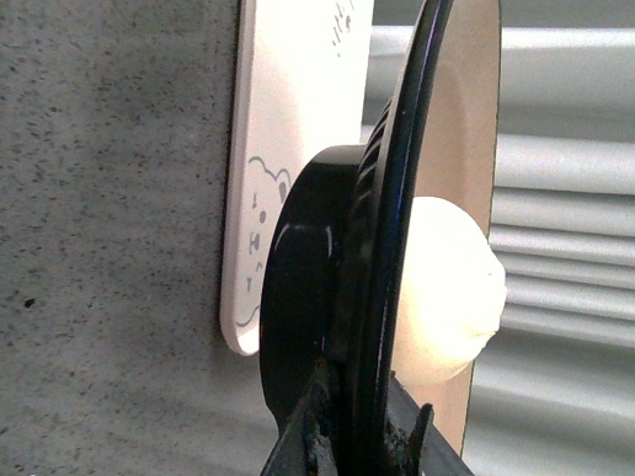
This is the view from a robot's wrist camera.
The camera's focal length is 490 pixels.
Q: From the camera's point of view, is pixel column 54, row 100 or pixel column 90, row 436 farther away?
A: Pixel column 90, row 436.
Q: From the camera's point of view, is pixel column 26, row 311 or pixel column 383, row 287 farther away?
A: Pixel column 26, row 311.
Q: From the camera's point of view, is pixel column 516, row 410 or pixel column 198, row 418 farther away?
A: Pixel column 516, row 410.
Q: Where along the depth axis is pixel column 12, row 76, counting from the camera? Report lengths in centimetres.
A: About 14.7 centimeters.
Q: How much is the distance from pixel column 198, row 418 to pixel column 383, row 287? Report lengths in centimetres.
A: Close to 25.4 centimeters.
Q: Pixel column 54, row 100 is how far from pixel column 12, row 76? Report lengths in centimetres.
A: Straight line: 1.7 centimeters.
